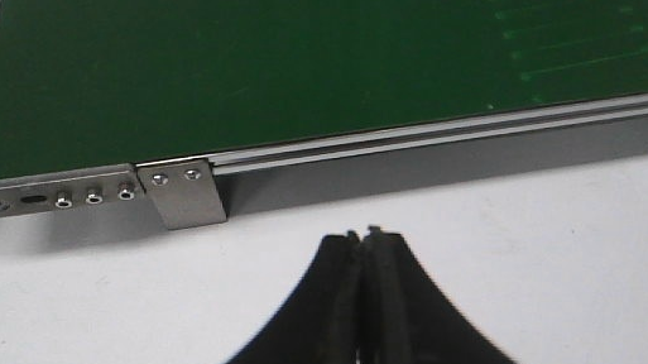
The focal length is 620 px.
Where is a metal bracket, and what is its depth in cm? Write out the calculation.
Location: (181, 188)
Edge pixels: (151, 198), (214, 188)
Size in pixels = sqrt((214 - 151)^2 + (198 - 188)^2) = 64 px
Actual size ≈ 3.3 cm
Depth = focal length * actual size / size in pixels = 620 * 3.3 / 64 = 32.0 cm
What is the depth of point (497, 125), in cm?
32.6
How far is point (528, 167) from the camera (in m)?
0.386
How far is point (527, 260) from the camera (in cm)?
35.3
